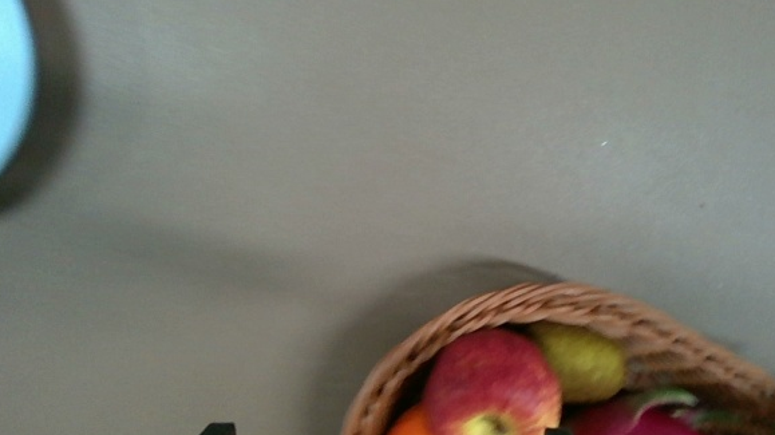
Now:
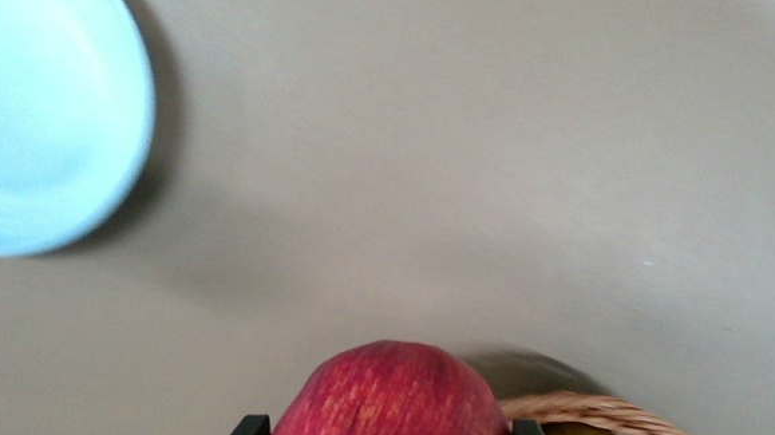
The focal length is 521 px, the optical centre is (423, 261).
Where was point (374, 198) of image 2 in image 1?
[292, 111]
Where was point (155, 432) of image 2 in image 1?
[107, 399]
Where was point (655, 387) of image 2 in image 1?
[633, 279]
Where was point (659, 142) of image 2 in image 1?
[593, 4]
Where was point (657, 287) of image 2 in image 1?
[618, 167]
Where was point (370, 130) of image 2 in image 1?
[274, 36]
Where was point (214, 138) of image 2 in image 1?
[110, 69]
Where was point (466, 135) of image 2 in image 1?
[380, 26]
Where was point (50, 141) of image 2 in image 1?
out of view
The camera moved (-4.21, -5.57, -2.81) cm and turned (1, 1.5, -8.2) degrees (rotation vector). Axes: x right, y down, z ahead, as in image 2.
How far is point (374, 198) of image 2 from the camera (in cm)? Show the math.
In image 1: (292, 111)
Lens distortion: small
Corrected for the turn = (292, 111) rotated by (-1, -1.5, 8.2) degrees = (300, 102)
Shift in y = 102 − 198 = -96 px
Pixels from centre = 102 − 261 = -159 px
Depth = (focal length × move down − pixels from centre × move ahead) / shift = (521 × (-5.57) − (-159) × (-2.81)) / (-96) = (-2901.97 − 446.79) / (-96) = -3348.76 / (-96) = 34.9 cm
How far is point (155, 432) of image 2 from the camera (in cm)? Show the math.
In image 1: (107, 399)
Lens distortion: small
Corrected for the turn = (107, 399) rotated by (-1, -1.5, 8.2) degrees = (69, 363)
Shift in x = 69 − 155 = -86 px
Pixels from centre = 69 − 423 = -354 px
Depth = (focal length × move right − pixels from centre × move ahead) / shift = (521 × (-4.21) − (-354) × (-2.81)) / (-86) = (-2193.41 − 994.74) / (-86) = -3188.15 / (-86) = 37.1 cm
